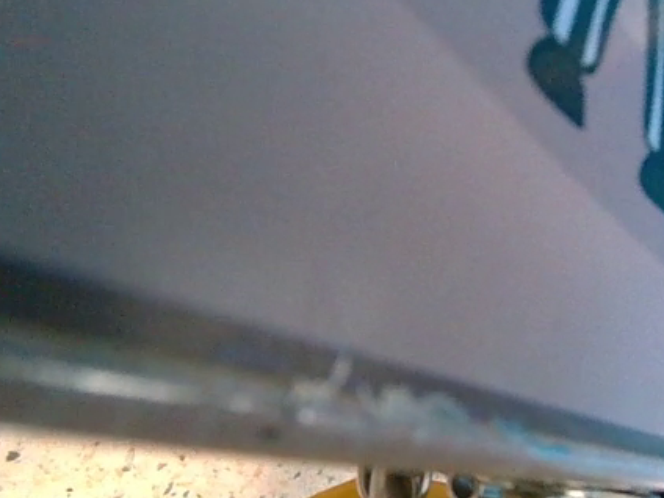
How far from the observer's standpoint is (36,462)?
0.120m

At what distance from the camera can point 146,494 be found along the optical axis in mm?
138

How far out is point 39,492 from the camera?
12.0 cm

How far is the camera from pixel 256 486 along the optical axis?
0.163 m
